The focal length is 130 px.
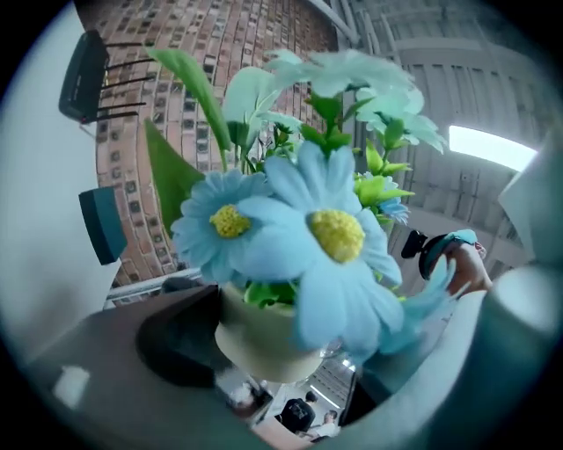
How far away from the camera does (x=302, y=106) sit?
0.708 m

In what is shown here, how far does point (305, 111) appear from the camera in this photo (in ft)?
2.414

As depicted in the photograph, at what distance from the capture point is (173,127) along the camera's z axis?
37.2 centimetres

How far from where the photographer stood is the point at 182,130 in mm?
398

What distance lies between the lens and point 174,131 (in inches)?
14.93

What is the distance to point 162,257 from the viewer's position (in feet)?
1.569

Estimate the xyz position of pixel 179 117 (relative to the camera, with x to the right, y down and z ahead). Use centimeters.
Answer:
(-40.9, -42.2, 36.7)

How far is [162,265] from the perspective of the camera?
48.4 cm

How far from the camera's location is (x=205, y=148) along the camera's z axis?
48.2 centimetres

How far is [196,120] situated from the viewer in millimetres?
416

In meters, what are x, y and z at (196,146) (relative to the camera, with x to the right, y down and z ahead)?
(-0.354, -0.320, 0.456)
